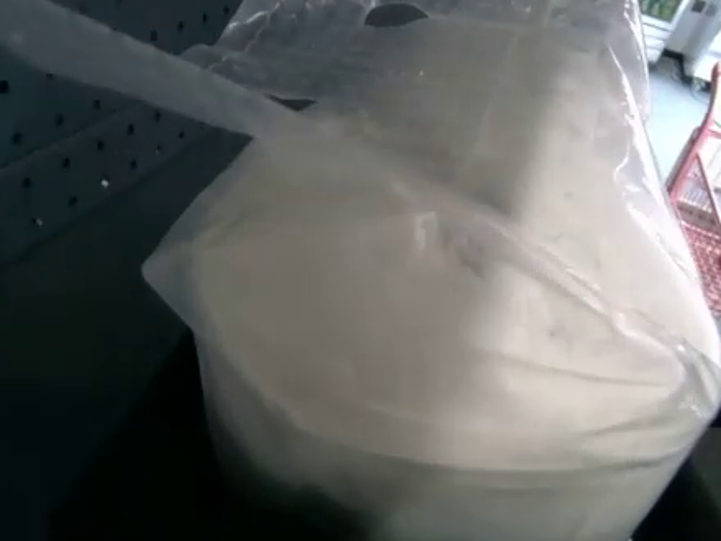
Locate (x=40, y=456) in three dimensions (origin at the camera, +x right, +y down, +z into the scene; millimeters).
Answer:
(-134, 78, 226)

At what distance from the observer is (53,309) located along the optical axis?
28.0 cm

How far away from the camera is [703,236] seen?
37.99 inches

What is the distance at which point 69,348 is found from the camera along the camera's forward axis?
0.871 ft

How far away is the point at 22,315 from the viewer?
0.894ft

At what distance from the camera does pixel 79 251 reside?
310 mm

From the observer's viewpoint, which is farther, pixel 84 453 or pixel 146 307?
pixel 146 307

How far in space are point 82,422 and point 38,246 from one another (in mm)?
119

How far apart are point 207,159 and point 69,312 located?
15.9 centimetres

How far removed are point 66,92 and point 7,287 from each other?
0.355 feet

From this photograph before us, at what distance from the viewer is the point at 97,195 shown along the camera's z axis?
335 mm

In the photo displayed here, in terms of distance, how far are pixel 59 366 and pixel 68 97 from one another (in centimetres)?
14.6

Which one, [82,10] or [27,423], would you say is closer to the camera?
[27,423]

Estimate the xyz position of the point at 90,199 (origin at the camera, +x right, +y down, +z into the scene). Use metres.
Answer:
(-0.163, -0.043, 0.332)

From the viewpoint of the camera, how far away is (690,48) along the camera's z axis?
375.1 cm

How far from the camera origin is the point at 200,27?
1.239ft

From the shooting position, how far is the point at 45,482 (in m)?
0.219

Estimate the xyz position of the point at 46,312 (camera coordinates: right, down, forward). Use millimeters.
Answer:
(-160, 22, 278)

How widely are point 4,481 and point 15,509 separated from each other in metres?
0.014

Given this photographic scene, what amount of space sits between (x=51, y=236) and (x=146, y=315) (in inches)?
3.19
